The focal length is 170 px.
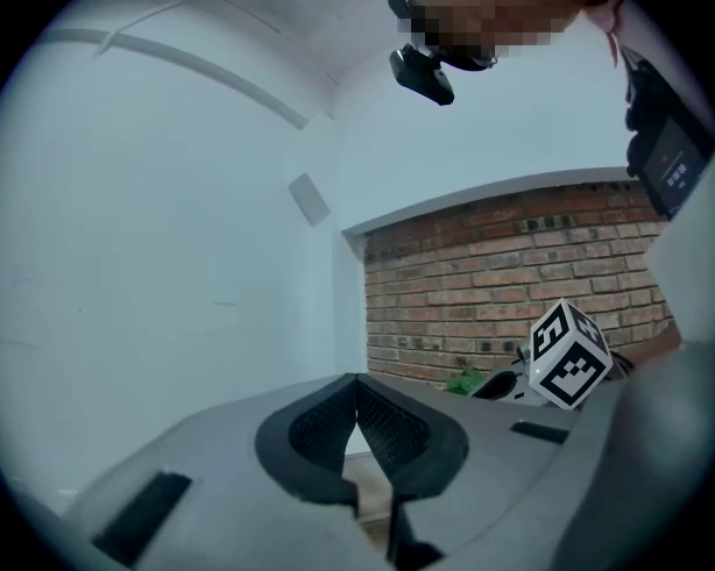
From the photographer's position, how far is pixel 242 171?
57.6 cm

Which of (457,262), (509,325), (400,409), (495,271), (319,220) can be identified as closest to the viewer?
(400,409)

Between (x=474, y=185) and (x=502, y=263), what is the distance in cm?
28.1

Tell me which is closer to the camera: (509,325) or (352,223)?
(509,325)

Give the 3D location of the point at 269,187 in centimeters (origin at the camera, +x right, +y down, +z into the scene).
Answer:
(-39.0, -43.9, 67.4)

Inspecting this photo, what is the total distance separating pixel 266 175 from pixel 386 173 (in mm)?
532

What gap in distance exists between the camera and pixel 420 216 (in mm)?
720

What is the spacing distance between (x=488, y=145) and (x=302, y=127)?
3.289ft

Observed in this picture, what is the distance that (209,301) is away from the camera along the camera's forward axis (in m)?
0.465

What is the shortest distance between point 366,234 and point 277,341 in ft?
2.169

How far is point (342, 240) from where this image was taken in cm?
79.9

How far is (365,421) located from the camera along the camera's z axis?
0.290ft

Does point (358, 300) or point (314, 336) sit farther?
point (358, 300)

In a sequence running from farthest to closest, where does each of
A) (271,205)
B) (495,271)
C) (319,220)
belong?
(319,220) → (271,205) → (495,271)

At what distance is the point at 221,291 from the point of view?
1.647 ft

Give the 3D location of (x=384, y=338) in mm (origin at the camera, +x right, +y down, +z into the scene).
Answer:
(123, 240, 762)

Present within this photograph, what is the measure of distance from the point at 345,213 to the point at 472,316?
26.81 inches

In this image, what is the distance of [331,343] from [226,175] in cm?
80.4

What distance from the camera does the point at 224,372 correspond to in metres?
0.462

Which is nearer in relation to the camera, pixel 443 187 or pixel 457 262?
pixel 443 187

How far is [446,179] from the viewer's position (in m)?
0.517

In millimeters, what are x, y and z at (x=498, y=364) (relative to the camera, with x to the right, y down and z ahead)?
(483, 269, 475)

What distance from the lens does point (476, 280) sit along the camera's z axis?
56.3 cm
